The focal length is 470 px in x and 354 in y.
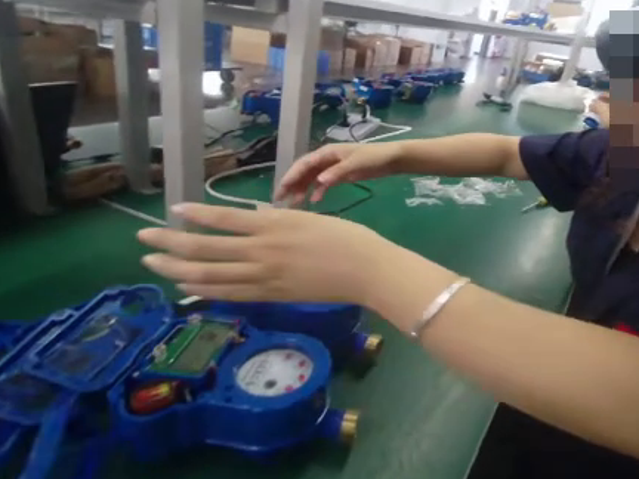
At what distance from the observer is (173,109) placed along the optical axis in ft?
1.801

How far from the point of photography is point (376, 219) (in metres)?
0.859

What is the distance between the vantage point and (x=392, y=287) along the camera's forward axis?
0.332 metres

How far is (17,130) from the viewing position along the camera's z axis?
793 millimetres

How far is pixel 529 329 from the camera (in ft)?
0.919

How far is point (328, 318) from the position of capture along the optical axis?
0.521 metres

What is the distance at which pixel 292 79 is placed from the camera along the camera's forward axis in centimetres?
60.9

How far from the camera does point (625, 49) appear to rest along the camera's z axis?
0.364 metres

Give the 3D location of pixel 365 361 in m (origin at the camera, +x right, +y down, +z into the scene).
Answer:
(0.052, 0.159, 0.539)

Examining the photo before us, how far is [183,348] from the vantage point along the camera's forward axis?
0.447 m
